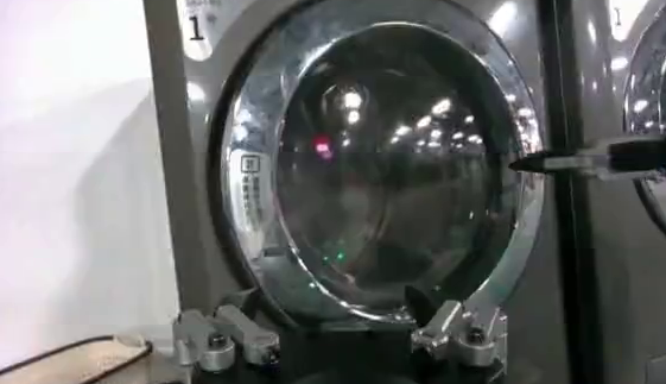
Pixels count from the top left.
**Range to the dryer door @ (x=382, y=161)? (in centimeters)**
About 61.9 cm.

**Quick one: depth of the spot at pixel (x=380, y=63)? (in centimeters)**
Looks like 59.8 cm.

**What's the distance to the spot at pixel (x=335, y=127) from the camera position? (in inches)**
The depth is 23.4 in.

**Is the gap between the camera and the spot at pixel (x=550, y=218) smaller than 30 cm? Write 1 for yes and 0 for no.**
0

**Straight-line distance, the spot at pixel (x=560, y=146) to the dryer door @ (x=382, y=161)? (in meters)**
That's roughly 0.389 m.

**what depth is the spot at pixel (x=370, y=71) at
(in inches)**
Roughly 23.6 in from the viewpoint.

